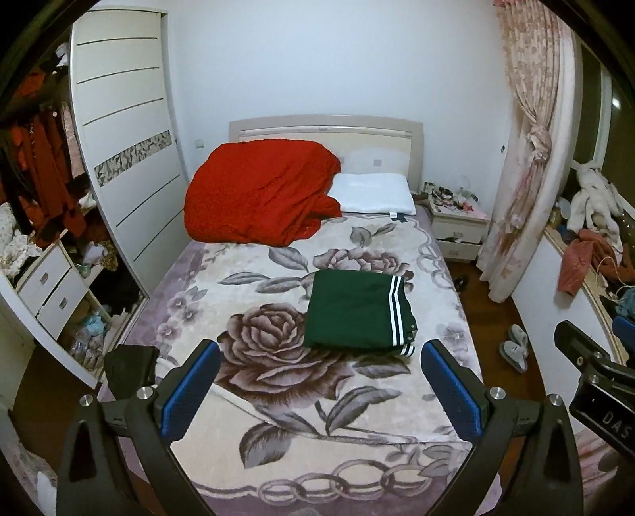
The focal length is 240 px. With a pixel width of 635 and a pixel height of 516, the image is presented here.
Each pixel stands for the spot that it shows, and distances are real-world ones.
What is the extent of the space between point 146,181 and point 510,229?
93.90 inches

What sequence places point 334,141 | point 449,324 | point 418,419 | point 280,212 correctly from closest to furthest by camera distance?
1. point 418,419
2. point 449,324
3. point 280,212
4. point 334,141

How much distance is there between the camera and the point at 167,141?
4.551ft

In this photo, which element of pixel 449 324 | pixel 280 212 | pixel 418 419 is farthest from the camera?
pixel 280 212

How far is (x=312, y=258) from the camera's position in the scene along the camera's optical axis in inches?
43.03

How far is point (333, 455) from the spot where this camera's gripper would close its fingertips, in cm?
56.9

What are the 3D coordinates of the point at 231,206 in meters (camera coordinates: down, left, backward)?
(-0.334, 0.472, -1.183)

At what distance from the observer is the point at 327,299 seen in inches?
29.96

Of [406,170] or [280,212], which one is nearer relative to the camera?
[280,212]

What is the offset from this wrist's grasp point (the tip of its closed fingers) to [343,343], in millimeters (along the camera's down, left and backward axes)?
(171, -63, -527)

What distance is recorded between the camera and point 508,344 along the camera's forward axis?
1.080 m

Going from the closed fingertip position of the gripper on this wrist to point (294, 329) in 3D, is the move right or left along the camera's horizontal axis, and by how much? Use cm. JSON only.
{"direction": "left", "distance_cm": 9.3}

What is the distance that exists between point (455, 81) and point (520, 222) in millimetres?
1033

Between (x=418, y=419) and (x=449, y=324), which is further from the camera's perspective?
(x=449, y=324)

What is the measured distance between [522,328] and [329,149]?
1.810m

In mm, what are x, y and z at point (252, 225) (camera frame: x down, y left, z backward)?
(-217, 342, -1149)

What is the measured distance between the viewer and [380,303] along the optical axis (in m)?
0.741

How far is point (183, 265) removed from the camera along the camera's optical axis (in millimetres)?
1077

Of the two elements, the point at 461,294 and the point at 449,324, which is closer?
the point at 449,324

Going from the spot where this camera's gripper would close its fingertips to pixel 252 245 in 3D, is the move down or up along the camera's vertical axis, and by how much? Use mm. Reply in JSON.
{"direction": "up", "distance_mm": 153}

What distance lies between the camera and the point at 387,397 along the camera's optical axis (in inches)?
24.19

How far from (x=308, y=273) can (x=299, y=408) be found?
0.563 m

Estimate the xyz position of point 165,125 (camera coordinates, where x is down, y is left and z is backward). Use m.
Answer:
(-1.091, 1.180, -1.306)

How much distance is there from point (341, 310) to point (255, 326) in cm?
31.1

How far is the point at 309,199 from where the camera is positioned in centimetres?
123.1

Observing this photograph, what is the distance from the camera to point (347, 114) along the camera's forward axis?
4.543 feet

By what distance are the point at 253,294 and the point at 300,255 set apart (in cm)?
30.1
